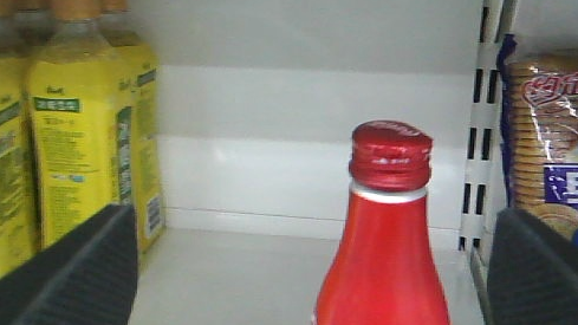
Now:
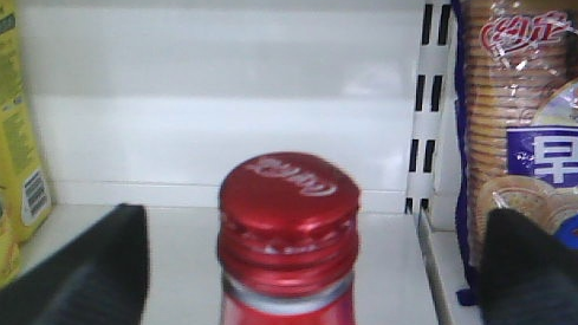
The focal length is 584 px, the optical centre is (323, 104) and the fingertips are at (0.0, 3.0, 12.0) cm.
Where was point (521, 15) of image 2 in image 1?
[554, 75]
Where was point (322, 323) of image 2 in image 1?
[407, 213]
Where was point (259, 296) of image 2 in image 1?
[373, 190]
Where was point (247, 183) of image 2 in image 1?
[366, 130]
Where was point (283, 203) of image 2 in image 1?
[389, 137]
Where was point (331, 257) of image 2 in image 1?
[414, 169]
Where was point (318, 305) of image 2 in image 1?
[406, 200]
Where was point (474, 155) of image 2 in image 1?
[518, 189]
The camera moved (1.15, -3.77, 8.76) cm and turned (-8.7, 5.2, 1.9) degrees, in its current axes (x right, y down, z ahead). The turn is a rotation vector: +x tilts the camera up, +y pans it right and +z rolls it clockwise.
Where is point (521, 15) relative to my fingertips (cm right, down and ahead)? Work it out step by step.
Match in image 1: (554, 75)
Lens distortion: small
Corrected for the turn = (554, 75) rotated by (8.7, -5.2, -1.9) degrees = (496, -20)
Shift in y = -20 - 15 = -35 px
Pixels from centre = -20 - 104 = -124 px
Depth = (focal length * move down - pixels from centre * move ahead) / shift = (584 * (-3.77) - (-124) * 8.76) / (-35) = (-2201.68 - (-1086.24)) / (-35) = -1115.44 / (-35) = 31.9 cm
Right of the camera = (x - centre x) * depth / focal length = (521 - 323) * 31.9 / 584 = 10.8 cm
Down from the camera = (y - centre y) * depth / focal length = (15 - 104) * 31.9 / 584 = -4.9 cm
From the fingertips = (right, down, depth) - fingertips = (10.8, -4.9, 31.9) - (0.0, 3.0, 12.0) = (10.8, -7.9, 19.9) cm
Between the fingers? no
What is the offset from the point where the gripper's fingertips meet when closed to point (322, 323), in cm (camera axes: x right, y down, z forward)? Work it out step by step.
Match in image 1: (407, 213)
Lens distortion: small
Corrected for the turn = (407, 213) rotated by (8.7, -5.2, -1.9) degrees = (354, 121)
Shift in y = 121 - 323 = -202 px
Pixels from centre = 121 - 104 = 17 px
Depth = (focal length * move down - pixels from centre * move ahead) / shift = (584 * (-3.77) - 17 * 8.76) / (-202) = (-2201.68 - 148.92) / (-202) = -2350.6 / (-202) = 11.6 cm
Right of the camera = (x - centre x) * depth / focal length = (322 - 323) * 11.6 / 584 = 0.0 cm
Down from the camera = (y - centre y) * depth / focal length = (323 - 104) * 11.6 / 584 = 4.4 cm
From the fingertips = (right, down, depth) - fingertips = (0.0, 4.4, 11.6) - (0.0, 3.0, 12.0) = (0.0, 1.4, -0.4) cm
Between the fingers? maybe
